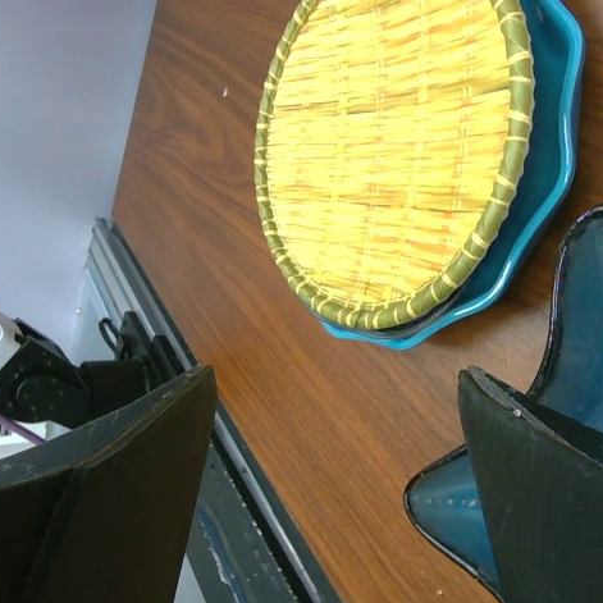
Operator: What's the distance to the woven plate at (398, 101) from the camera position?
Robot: I'd estimate 9.2 in.
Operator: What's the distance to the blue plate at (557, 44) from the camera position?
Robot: I'd estimate 7.2 in.
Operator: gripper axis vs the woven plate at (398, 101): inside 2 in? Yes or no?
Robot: Yes
